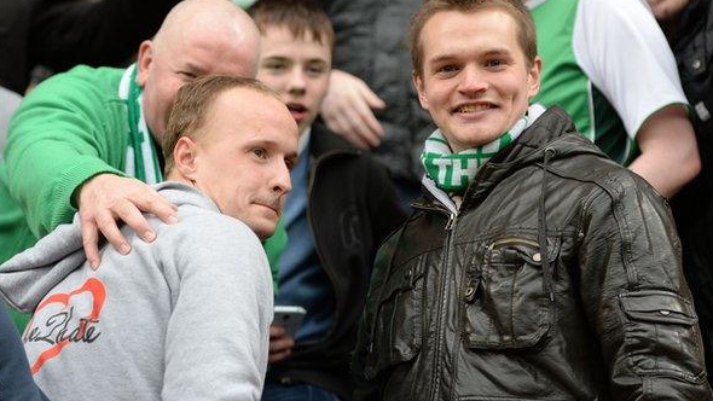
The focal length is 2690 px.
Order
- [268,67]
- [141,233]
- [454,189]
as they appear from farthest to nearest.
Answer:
[268,67]
[454,189]
[141,233]

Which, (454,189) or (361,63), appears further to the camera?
(361,63)

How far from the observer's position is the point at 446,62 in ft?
25.2

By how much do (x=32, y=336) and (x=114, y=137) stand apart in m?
2.15

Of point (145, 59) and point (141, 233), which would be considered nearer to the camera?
point (141, 233)

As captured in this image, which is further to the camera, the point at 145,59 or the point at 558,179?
the point at 145,59

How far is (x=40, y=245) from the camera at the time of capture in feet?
21.5

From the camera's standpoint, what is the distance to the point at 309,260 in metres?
9.66

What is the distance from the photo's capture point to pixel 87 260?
6326 mm

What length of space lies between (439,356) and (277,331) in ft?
6.46

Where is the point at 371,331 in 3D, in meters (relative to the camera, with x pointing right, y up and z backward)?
(0.04, -0.37, -7.62)

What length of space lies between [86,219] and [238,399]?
1238 mm

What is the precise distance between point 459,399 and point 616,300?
0.49m

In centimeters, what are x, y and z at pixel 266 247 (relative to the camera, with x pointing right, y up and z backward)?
(-29, -15, -861)

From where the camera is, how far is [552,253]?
264 inches

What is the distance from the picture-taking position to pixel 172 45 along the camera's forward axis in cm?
818

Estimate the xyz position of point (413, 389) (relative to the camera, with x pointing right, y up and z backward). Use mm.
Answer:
(149, -492, -6985)

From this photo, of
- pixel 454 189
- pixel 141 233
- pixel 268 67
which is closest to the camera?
pixel 141 233

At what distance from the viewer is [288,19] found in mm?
10046

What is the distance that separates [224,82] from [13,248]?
130cm

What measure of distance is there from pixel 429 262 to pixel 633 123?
1.36m

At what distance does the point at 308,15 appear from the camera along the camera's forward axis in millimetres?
10062

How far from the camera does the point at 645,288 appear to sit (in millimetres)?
6472
